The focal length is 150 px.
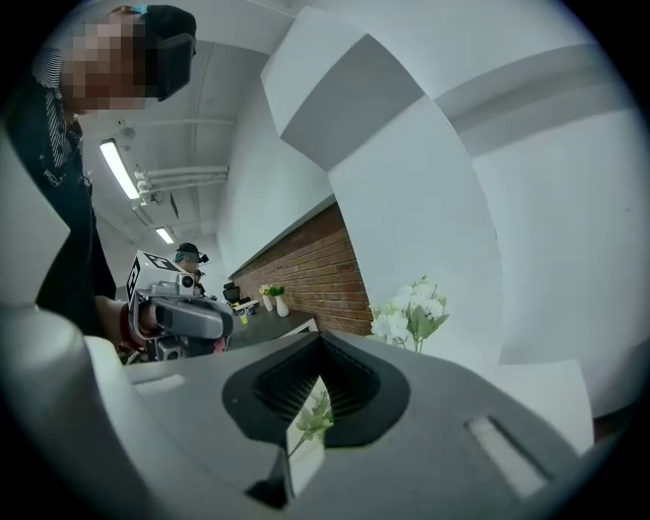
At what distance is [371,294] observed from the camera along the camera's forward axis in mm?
520

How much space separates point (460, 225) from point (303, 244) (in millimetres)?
932

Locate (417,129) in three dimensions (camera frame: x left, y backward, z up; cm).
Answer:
(-23.4, -26.9, 31.1)

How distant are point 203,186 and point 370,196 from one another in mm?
3149

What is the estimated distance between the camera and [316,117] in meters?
0.348

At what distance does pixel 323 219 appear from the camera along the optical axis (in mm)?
865

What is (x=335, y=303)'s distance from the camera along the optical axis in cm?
99.2

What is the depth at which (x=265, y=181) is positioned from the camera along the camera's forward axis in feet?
3.334

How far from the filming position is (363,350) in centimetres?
7.4

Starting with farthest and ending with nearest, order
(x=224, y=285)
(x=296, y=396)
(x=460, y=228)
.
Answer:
(x=224, y=285), (x=460, y=228), (x=296, y=396)

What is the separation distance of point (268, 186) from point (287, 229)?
359 millimetres

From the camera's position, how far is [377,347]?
0.076 meters

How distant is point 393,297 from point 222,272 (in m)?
5.498

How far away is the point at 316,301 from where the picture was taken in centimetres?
116.1

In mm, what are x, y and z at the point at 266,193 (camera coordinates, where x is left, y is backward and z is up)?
(403, -1041, 472)

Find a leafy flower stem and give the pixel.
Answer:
(310, 419)

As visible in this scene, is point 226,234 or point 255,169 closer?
point 255,169

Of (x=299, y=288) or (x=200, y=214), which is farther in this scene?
(x=200, y=214)
